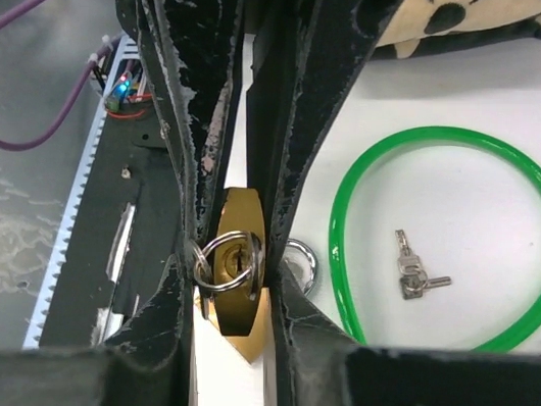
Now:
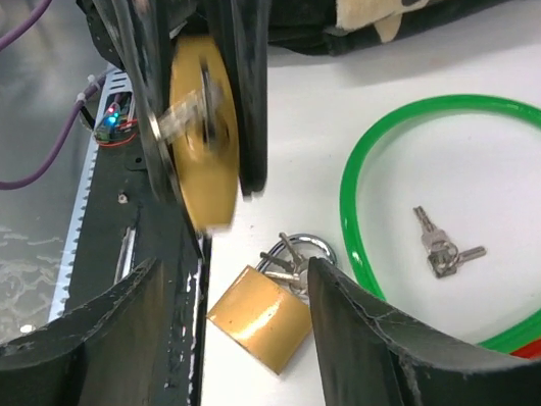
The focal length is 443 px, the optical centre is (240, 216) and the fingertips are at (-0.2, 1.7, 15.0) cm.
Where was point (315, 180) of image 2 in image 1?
[313, 186]
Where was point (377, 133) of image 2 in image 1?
[378, 151]
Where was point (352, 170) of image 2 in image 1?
[348, 184]
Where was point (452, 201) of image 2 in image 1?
[431, 229]
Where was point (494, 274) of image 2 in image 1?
[454, 304]
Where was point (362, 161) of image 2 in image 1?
[360, 176]
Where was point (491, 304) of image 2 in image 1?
[446, 330]
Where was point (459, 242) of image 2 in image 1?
[430, 269]
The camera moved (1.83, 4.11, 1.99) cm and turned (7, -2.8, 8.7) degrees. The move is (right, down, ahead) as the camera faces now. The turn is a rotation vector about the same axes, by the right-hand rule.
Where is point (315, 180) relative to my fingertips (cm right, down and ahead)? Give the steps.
In image 1: (313, 186)
Lens distortion: small
Without the rotation = (313, 186) rotated by (-7, 2.8, -8.7) degrees = (334, 228)
Disparity in y = 228 - 180 = 48 px
Pixels from centre = 228 - 216 = 12 px
Depth = (focal length * move down - pixels from centre * move ahead) / disparity = (443 * 4.11 - 12 * 1.99) / 48 = (1820.73 - 23.88) / 48 = 1796.85 / 48 = 37.4 cm
Right of the camera = (x - centre x) * depth / focal length = (315 - 240) * 37.4 / 443 = 6.3 cm
Down from the camera = (y - centre y) * depth / focal length = (180 - 216) * 37.4 / 443 = -3.0 cm
From the fingertips = (right, down, depth) - fingertips = (6.3, -3.0, 37.4) - (-0.2, 1.7, 15.0) = (6.5, -4.7, 22.4) cm
Between the fingers? no
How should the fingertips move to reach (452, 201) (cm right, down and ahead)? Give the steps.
In image 1: (431, 229)
Lens distortion: small
Without the rotation = (431, 229) rotated by (-7, 2.8, -8.7) degrees = (463, 253)
Disparity in y = 253 - 201 = 52 px
Pixels from centre = 253 - 216 = 37 px
Depth = (focal length * move down - pixels from centre * move ahead) / disparity = (443 * 4.11 - 37 * 1.99) / 52 = (1820.73 - 73.63) / 52 = 1747.1 / 52 = 33.6 cm
Right of the camera = (x - centre x) * depth / focal length = (452 - 240) * 33.6 / 443 = 16.1 cm
Down from the camera = (y - centre y) * depth / focal length = (201 - 216) * 33.6 / 443 = -1.1 cm
From the fingertips = (right, down, depth) - fingertips = (16.1, -1.1, 33.6) - (-0.2, 1.7, 15.0) = (16.3, -2.8, 18.6) cm
Between the fingers? no
